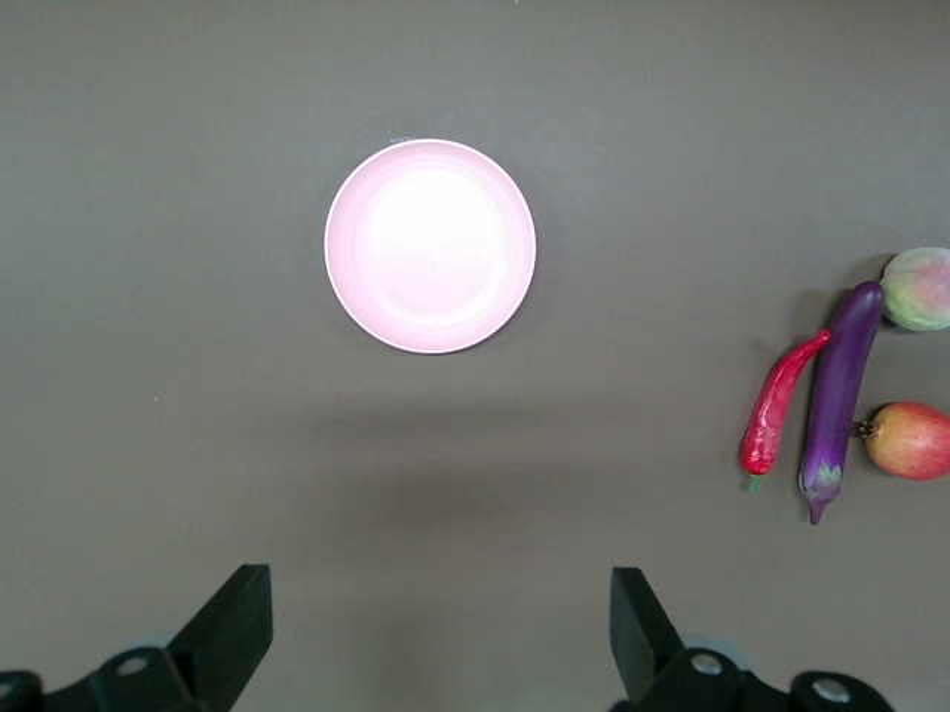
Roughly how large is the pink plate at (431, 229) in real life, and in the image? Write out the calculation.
Physical size ~ 19.7 cm
Edge pixels: (430, 140), (430, 352)
Size in pixels = 352 - 140 = 212 px
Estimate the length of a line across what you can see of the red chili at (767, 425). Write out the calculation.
Physical size ~ 13.9 cm
Edge pixels: (747, 471), (804, 343)
Size in pixels = sqrt((804 - 747)**2 + (471 - 343)**2) = 140 px
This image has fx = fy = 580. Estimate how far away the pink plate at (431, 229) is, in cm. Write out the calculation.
Depth = focal length * physical size / size in pixels = 580 * 19.7 / 212 = 53.9 cm
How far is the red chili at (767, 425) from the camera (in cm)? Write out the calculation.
Depth = focal length * physical size / size in pixels = 580 * 13.9 / 140 = 57.6 cm
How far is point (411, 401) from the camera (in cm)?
58.8
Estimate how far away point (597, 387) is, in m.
0.590
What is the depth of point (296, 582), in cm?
61.4
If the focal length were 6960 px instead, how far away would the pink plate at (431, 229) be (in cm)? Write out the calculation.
Depth = focal length * physical size / size in pixels = 6960 * 19.7 / 212 = 646.8 cm
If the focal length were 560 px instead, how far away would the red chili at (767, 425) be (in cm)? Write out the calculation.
Depth = focal length * physical size / size in pixels = 560 * 13.9 / 140 = 55.6 cm
